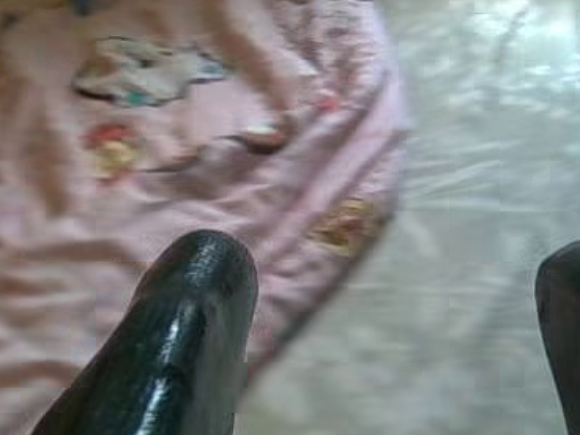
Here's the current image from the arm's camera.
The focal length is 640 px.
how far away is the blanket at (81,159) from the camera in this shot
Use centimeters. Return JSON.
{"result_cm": 67.8}
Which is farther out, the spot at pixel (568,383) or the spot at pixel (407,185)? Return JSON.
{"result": "spot at pixel (407,185)"}
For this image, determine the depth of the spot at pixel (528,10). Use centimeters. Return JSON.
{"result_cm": 102.6}
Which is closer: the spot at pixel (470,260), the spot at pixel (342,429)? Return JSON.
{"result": "spot at pixel (342,429)"}
